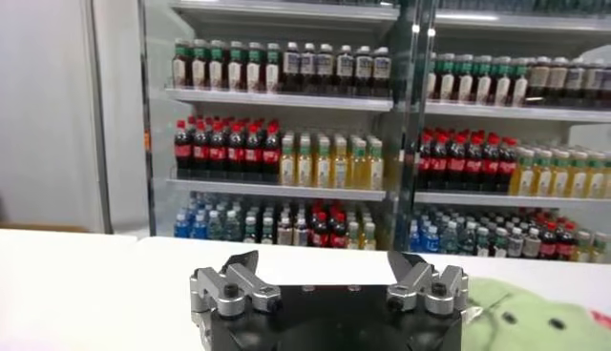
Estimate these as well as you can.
**Question:** How much distance separates the camera from the point at (x=375, y=198)? Use centimeters. Use a full sentence.
**Answer:** The point at (x=375, y=198) sits 127 centimeters from the camera.

**Question:** Tell me the distance from the camera to the point at (x=398, y=102). Use centimeters. Use a full sentence.
**Answer:** The point at (x=398, y=102) appears at a camera distance of 118 centimeters.

**Question:** Quick sanity check: the point at (x=474, y=92) more than 60 centimeters out from the camera? (yes/no)
**Answer:** yes

**Question:** Please tell me the depth of the point at (x=439, y=165) as seen from the camera. Use centimeters. Use a full sentence.
**Answer:** The camera is separated from the point at (x=439, y=165) by 128 centimeters.

**Question:** Tell me the distance between the point at (x=429, y=62) and the point at (x=398, y=102). Use centimeters. Use a full sentence.
**Answer:** The vector from the point at (x=429, y=62) to the point at (x=398, y=102) has a length of 17 centimeters.

**Question:** Depth of the point at (x=209, y=245) from the viewer? Use centimeters. Use a full sentence.
**Answer:** The point at (x=209, y=245) has a depth from the camera of 55 centimeters.

